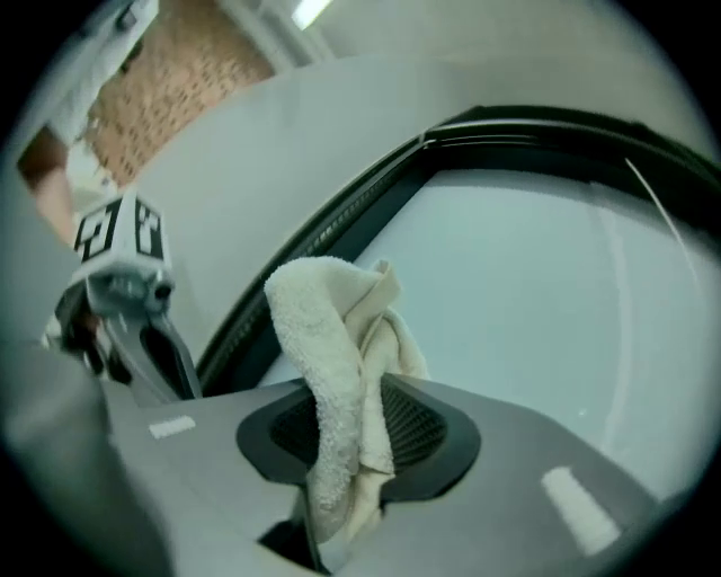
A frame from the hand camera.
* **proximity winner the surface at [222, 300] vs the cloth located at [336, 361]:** the cloth located at [336, 361]
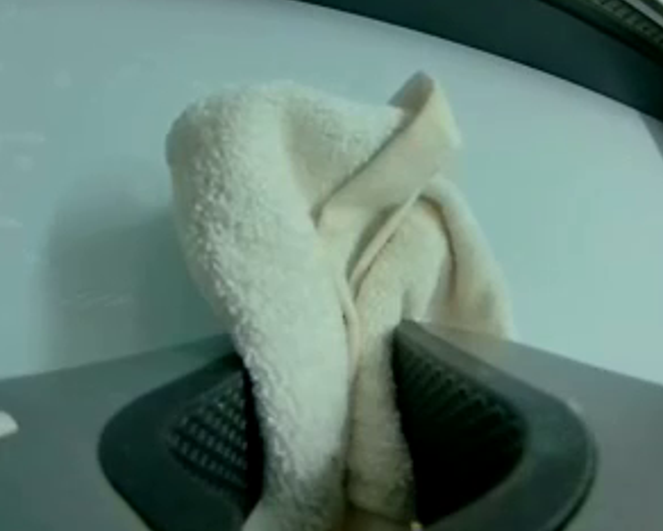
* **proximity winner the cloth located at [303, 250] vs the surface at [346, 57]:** the cloth located at [303, 250]
